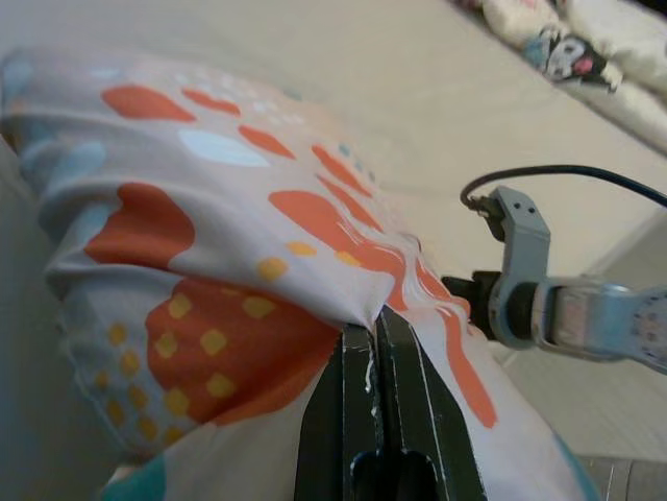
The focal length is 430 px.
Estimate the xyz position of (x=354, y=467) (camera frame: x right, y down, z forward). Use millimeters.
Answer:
(3, 33, 64)

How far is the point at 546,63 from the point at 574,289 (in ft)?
3.522

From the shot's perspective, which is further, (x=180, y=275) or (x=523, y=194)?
(x=523, y=194)

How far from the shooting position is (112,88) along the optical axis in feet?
0.788

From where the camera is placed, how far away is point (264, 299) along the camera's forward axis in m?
0.124

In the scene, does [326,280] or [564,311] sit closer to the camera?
[326,280]

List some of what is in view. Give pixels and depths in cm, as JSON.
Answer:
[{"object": "pillow", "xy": [229, 261], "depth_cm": 13.0}]

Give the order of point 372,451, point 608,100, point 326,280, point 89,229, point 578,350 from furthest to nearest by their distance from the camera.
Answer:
point 608,100 → point 578,350 → point 89,229 → point 326,280 → point 372,451

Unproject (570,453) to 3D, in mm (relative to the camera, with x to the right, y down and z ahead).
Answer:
(71, 61, 126)

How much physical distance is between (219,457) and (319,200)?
117mm

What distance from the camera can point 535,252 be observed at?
32.9 cm

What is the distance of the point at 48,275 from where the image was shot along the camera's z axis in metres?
0.177

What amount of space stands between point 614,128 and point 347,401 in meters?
1.177

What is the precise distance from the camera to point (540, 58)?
3.747ft

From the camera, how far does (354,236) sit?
0.544ft

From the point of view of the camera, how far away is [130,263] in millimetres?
155

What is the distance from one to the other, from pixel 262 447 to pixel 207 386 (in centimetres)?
4.3

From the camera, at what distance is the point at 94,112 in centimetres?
22.1
